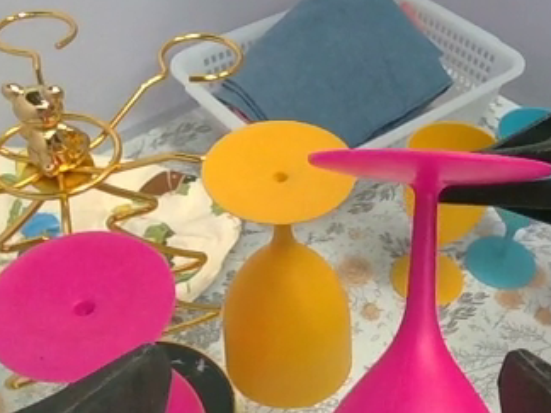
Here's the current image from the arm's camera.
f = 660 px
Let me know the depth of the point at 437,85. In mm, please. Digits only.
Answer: 802
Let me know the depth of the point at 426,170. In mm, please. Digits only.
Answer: 182
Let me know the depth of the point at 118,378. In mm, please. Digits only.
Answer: 120
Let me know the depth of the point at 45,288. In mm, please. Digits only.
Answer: 275
